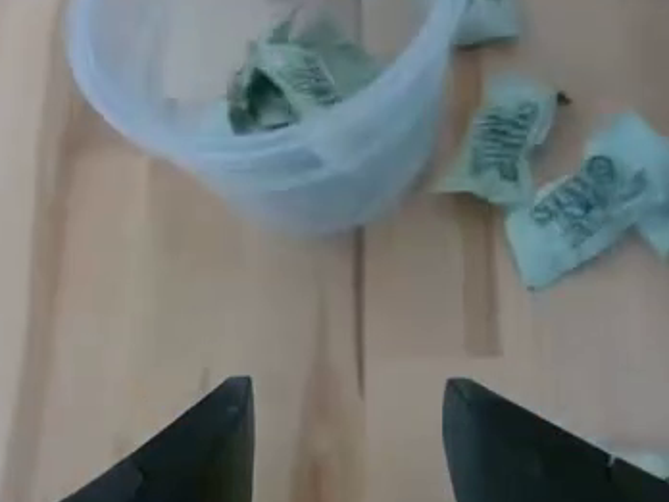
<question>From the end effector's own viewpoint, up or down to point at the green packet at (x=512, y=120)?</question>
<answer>up</answer>
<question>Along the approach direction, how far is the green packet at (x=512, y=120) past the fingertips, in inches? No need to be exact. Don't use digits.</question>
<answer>five inches</answer>
